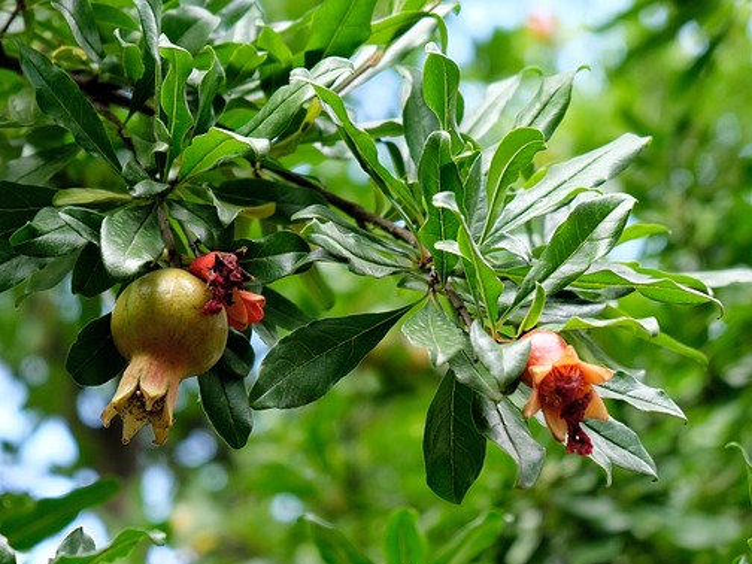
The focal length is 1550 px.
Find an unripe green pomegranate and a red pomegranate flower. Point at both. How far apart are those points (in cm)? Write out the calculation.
Unripe green pomegranate: pixel (161, 346), depth ~ 54.0 cm
Red pomegranate flower: pixel (563, 390), depth ~ 50.7 cm
Gap across the image ~ 13.5 cm
Depth gap = 54.0 - 50.7 = 3.3 cm
Distance = sqrt(gap across the image**2 + depth gap**2) = sqrt(13.5**2 + 3.3**2) = 13.9 cm
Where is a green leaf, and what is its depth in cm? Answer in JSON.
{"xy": [318, 358], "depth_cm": 55.6}
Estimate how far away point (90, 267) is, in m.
0.57
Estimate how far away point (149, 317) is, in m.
0.54
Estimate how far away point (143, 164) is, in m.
0.57
